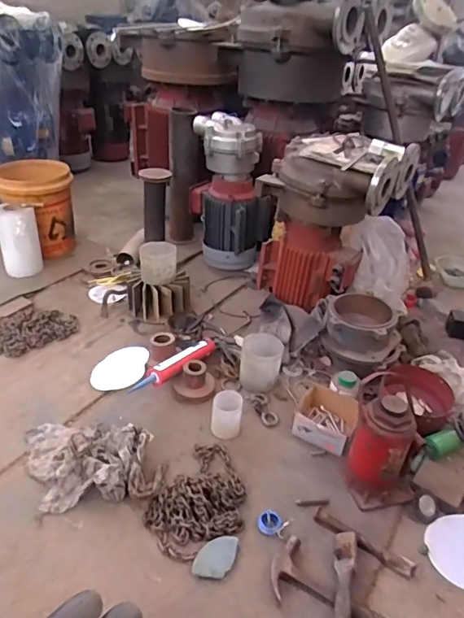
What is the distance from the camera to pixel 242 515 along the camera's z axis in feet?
3.586

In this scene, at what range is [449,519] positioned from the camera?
3.604 ft

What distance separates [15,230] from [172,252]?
2.140 feet

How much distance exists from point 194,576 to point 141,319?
0.930 metres

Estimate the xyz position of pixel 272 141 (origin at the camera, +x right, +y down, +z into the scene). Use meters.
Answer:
(0.182, -0.755, 2.200)

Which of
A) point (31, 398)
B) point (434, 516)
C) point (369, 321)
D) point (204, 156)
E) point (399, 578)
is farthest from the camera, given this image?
point (204, 156)

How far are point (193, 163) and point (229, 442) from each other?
4.258ft

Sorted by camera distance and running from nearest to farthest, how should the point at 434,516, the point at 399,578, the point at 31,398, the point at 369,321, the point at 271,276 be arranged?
the point at 399,578 → the point at 434,516 → the point at 31,398 → the point at 369,321 → the point at 271,276

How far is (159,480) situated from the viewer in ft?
3.778

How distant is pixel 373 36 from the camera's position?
2037 mm

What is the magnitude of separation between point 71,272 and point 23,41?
1.209m

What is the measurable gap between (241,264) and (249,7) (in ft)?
3.400

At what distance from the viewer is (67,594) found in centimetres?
89.9

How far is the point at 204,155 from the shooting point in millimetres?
1962

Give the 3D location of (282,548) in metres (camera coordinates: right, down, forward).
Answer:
(0.107, 0.503, 1.024)

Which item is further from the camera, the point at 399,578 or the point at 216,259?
the point at 216,259

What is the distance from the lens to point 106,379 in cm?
143.3

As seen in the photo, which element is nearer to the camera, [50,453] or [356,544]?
[356,544]

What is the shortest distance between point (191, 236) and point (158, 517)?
1.638 m

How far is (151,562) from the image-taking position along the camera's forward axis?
0.990 metres

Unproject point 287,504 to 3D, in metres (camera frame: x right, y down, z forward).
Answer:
(0.130, 0.457, 1.138)

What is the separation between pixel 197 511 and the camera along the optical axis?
106.8 centimetres
